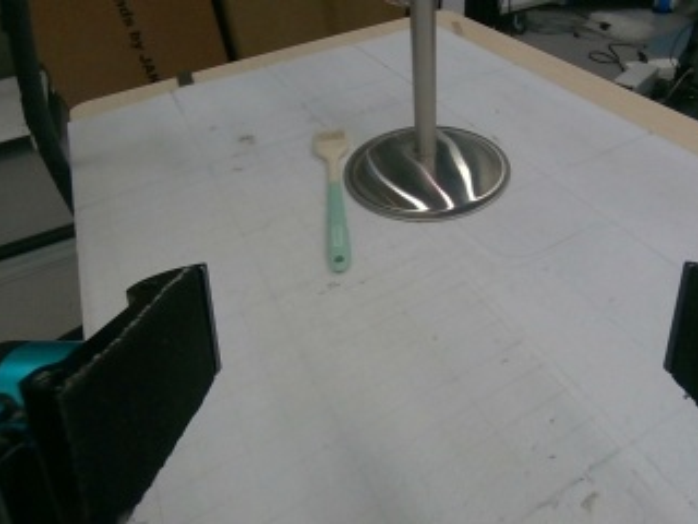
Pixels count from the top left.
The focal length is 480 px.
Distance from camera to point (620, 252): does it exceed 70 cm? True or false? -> false
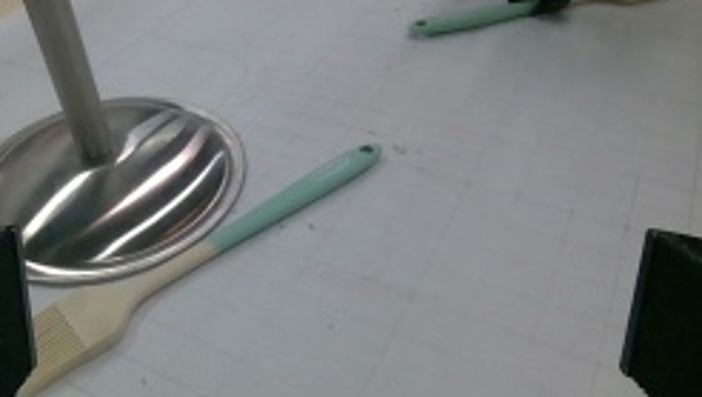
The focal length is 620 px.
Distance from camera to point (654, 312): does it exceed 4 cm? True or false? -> true
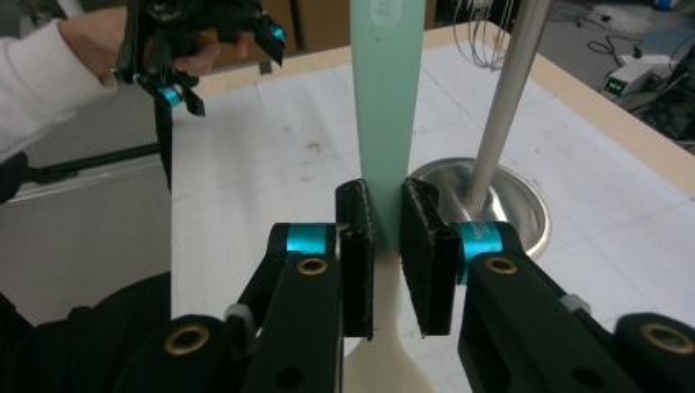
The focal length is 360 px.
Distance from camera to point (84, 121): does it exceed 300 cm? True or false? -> false
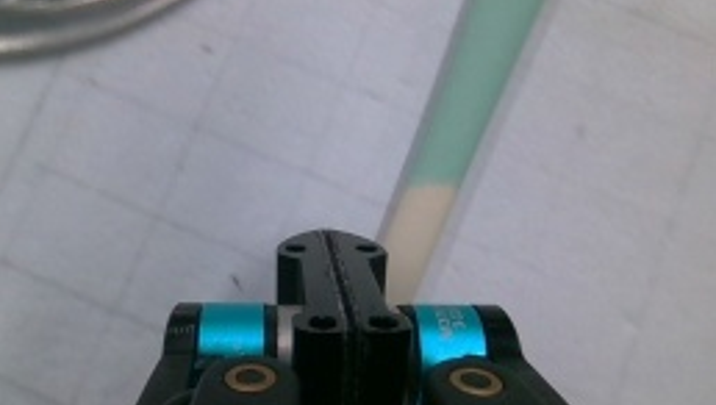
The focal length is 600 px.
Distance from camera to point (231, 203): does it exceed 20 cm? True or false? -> false
